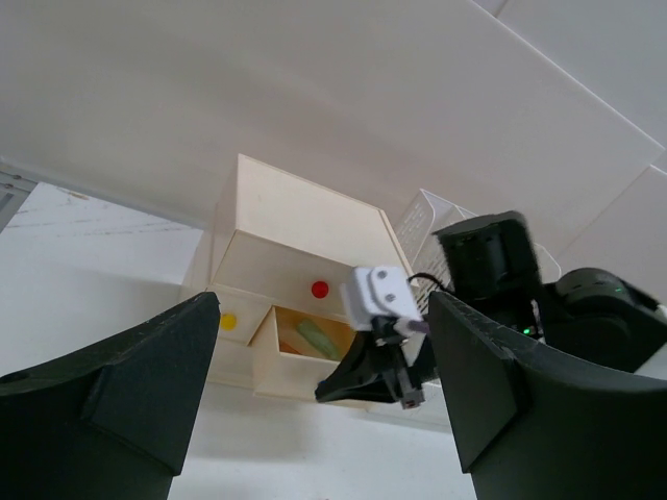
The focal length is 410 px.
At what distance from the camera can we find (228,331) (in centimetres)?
47.5

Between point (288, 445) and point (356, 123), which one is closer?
point (288, 445)

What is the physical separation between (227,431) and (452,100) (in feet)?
2.10

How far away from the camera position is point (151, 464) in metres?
0.10

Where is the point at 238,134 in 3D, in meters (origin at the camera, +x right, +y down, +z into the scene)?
(-0.168, -0.207, 0.695)

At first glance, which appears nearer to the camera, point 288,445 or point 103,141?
point 288,445

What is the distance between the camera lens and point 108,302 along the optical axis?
54.2cm

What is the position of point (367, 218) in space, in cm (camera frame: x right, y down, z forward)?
(4.2, -5.2, 56.1)

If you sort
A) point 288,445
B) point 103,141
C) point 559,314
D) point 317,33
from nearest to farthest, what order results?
1. point 559,314
2. point 288,445
3. point 317,33
4. point 103,141

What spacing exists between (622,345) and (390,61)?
0.55m

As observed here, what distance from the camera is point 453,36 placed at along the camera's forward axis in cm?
65.8

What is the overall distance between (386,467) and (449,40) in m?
0.66

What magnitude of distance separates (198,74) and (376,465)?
63.3 centimetres

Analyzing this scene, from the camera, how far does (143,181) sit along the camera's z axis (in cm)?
71.6

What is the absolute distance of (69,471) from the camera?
0.224 feet

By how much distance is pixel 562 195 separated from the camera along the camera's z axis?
35.60 inches

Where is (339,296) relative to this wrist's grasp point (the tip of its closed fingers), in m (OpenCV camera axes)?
(0.009, 0.030, 0.322)

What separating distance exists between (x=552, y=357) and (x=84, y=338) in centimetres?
53.8

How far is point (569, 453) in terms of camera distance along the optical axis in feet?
0.20

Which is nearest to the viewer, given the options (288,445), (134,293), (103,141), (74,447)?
(74,447)

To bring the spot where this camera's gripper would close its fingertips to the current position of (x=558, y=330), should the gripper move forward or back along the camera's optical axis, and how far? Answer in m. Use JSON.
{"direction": "forward", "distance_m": 0.144}

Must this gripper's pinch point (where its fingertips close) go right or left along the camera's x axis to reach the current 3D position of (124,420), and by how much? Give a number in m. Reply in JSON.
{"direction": "left", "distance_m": 0.038}

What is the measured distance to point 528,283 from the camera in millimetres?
317

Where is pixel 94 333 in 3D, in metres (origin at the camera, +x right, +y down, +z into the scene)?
(-0.298, 0.096, 0.497)

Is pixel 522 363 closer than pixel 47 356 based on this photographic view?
Yes

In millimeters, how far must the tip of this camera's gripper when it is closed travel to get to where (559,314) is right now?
227

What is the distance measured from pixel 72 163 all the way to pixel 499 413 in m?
0.78
